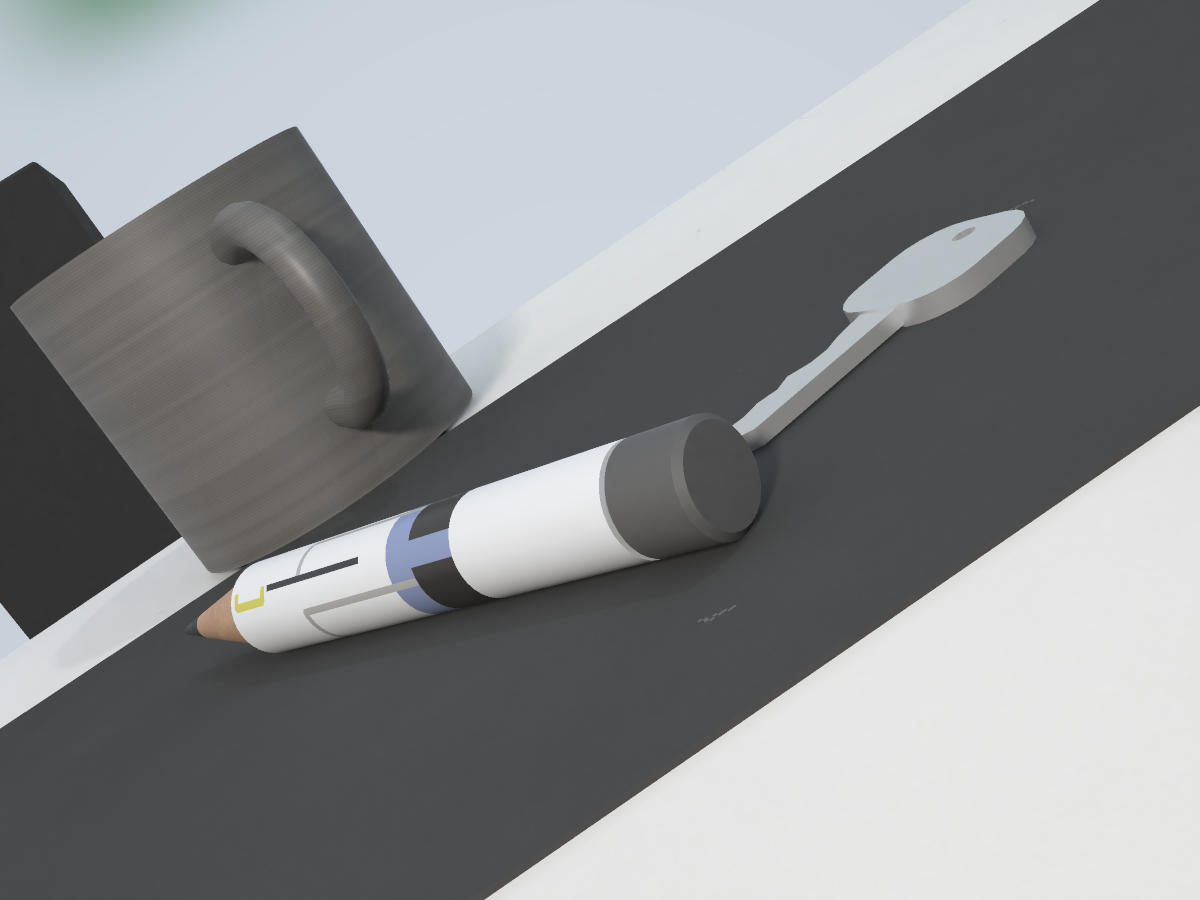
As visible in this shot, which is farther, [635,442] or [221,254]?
[221,254]

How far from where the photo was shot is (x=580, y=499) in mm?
173

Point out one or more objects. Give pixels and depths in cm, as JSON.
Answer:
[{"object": "key", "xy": [897, 305], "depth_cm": 20.3}]

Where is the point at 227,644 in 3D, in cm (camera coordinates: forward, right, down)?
(26.8, -7.2, 3.8)

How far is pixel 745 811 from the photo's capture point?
0.386 ft

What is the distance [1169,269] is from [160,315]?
8.43 inches

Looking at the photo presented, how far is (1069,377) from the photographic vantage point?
0.156m

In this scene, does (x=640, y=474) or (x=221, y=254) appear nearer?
(x=640, y=474)

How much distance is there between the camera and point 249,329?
30.7 cm

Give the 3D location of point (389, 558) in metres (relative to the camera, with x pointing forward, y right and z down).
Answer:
(0.201, -0.030, 0.016)

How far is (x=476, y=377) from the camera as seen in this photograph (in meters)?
0.377

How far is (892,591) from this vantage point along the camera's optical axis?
13.5 centimetres

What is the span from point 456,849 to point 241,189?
0.674 feet

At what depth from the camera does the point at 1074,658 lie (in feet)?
0.362

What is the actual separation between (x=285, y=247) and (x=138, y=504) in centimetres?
172.9

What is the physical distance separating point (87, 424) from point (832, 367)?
1.828m

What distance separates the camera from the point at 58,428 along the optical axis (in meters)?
1.865

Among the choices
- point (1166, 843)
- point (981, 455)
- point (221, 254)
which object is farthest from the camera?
point (221, 254)
